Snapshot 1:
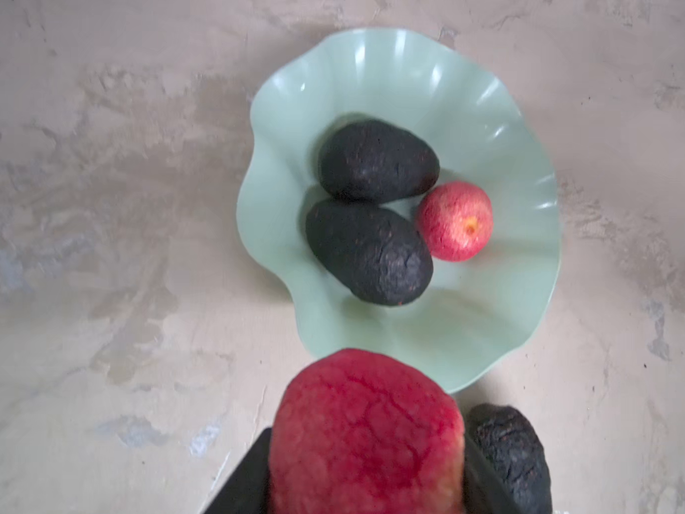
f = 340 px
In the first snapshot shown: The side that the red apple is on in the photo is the right.
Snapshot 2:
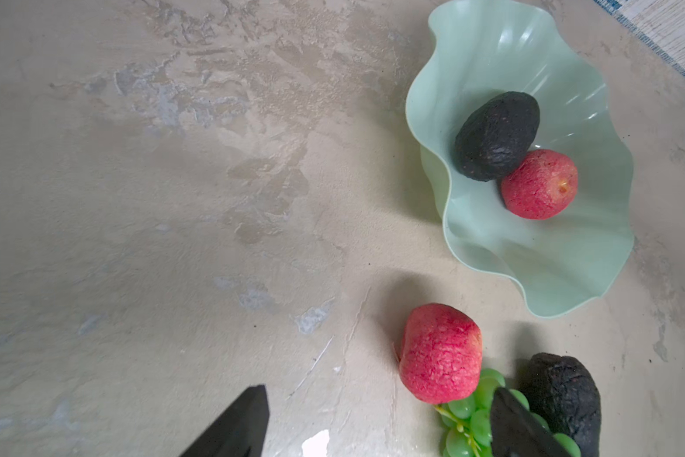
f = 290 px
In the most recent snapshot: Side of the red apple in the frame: right.
